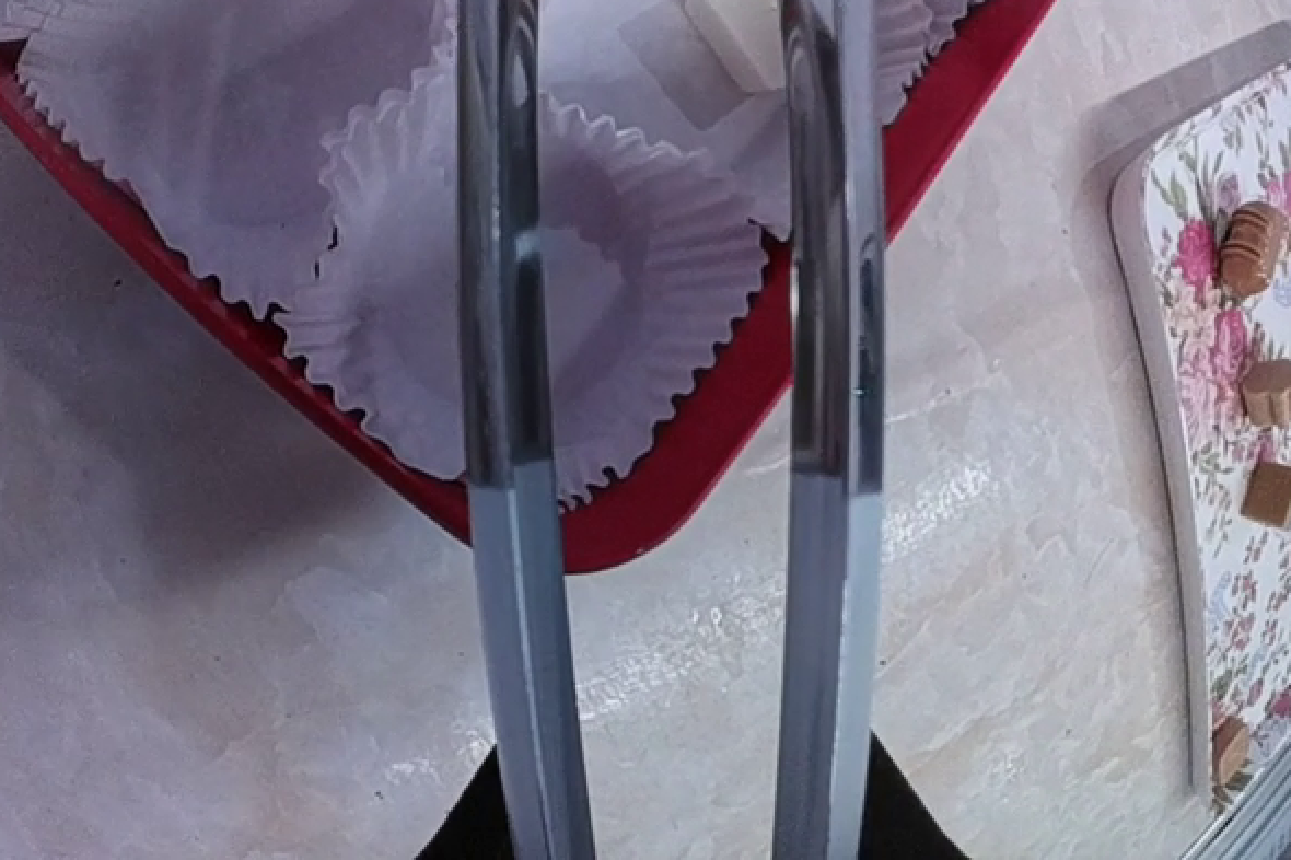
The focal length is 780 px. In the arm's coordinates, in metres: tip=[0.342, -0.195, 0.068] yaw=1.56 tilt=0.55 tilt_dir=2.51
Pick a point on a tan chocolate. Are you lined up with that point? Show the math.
Tan chocolate: pixel (1276, 390)
Going straight down, the gripper lands at: (580, 583)
Offset right in the picture: about 0.235 m
Offset up in the picture: about 0.026 m
Picture right, in the arm's axes = (cos(yaw), sin(yaw)) = (cos(1.56), sin(1.56)) = (0.011, 1.000)
Picture up, in the arm's axes = (-sin(yaw), cos(yaw)) = (-1.000, 0.011)
Move = offset right * picture right + offset up * picture up = 0.235 * (0.011, 1.000) + 0.026 * (-1.000, 0.011) = (-0.023, 0.235) m
New position = tip + move = (0.342, -0.195) + (-0.023, 0.235) = (0.319, 0.040) m
Distance to move = sqrt((-0.023)^2 + 0.235^2) = 0.236 m
Lined up (within 0.02 m)? 0.236 >= 0.02, so no
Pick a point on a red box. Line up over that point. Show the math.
Red box: pixel (650, 504)
Going straight down, the gripper lands at: (580, 583)
Offset right in the picture: about 0.000 m
Offset up in the picture: about 0.028 m
Picture right, in the arm's axes = (cos(yaw), sin(yaw)) = (cos(1.56), sin(1.56)) = (0.011, 1.000)
Picture up, in the arm's axes = (-sin(yaw), cos(yaw)) = (-1.000, 0.011)
Move = offset right * picture right + offset up * picture up = 0.000 * (0.011, 1.000) + 0.028 * (-1.000, 0.011) = (-0.028, 0.000) m
New position = tip + move = (0.342, -0.195) + (-0.028, 0.000) = (0.314, -0.195) m
Distance to move = sqrt((-0.028)^2 + 0.000^2) = 0.028 m
Already lined up (within 0.02 m)? 0.028 >= 0.02, so no
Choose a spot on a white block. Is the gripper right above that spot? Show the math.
White block: pixel (731, 1)
Going straight down, the gripper lands at: (580, 583)
Offset right in the picture: about 0.028 m
Offset up in the picture: about 0.114 m
Picture right, in the arm's axes = (cos(yaw), sin(yaw)) = (cos(1.56), sin(1.56)) = (0.011, 1.000)
Picture up, in the arm's axes = (-sin(yaw), cos(yaw)) = (-1.000, 0.011)
Move = offset right * picture right + offset up * picture up = 0.028 * (0.011, 1.000) + 0.114 * (-1.000, 0.011) = (-0.114, 0.029) m
New position = tip + move = (0.342, -0.195) + (-0.114, 0.029) = (0.228, -0.166) m
Distance to move = sqrt((-0.114)^2 + 0.029^2) = 0.118 m
Lined up (within 0.02 m)? 0.118 >= 0.02, so no
